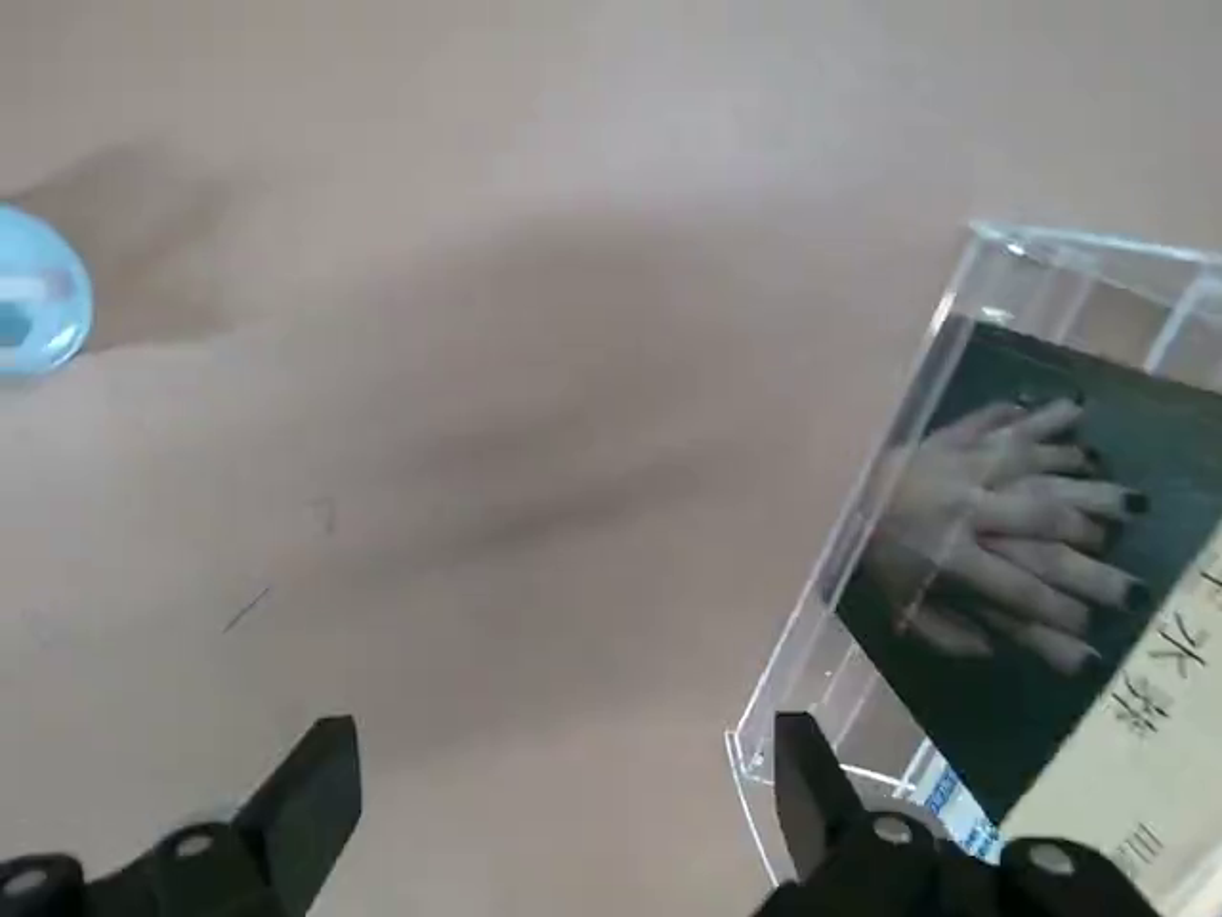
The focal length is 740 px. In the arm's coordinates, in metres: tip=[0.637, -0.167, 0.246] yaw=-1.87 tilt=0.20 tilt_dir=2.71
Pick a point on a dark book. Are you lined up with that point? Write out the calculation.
Dark book: at (1012, 554)
Spot straight below the gripper: (611, 425)
Error right in the image ≈ 0.163 m
Error up in the image ≈ -0.025 m
Image right, in the arm's axes = (cos(yaw), sin(yaw)) = (cos(-1.87), sin(-1.87)) = (-0.295, -0.956)
Image up, in the arm's axes = (-sin(yaw), cos(yaw)) = (0.956, -0.295)
Move = error right × image right + error up × image up = 0.163 × (-0.295, -0.956) + (-0.025) × (0.956, -0.295) = (-0.072, -0.148) m
Target = tip + move = (0.637, -0.167) + (-0.072, -0.148) = (0.565, -0.315) m
Distance to move = √((-0.072)² + (-0.148)²) = 0.165 m
Lined up (within 0.02 m)? 0.165 ≥ 0.02, so no
